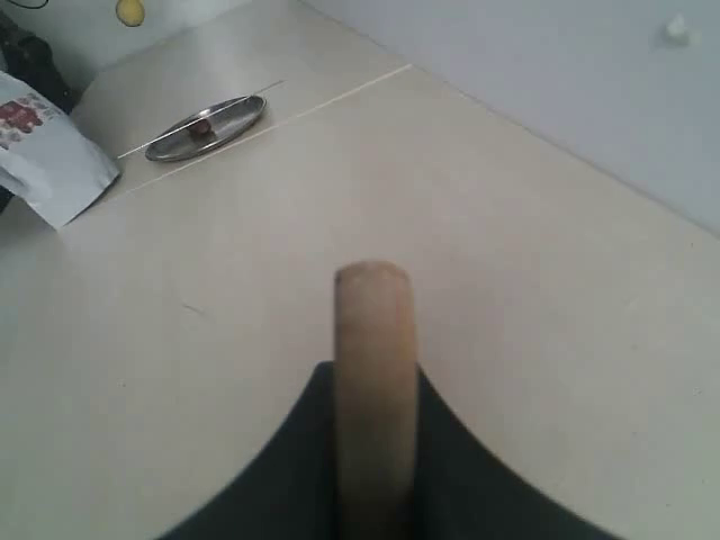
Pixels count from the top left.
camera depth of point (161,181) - 79 cm
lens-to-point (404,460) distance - 8 cm
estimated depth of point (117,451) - 38 cm
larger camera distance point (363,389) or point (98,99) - point (98,99)
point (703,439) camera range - 25 cm
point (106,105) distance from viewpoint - 136 cm
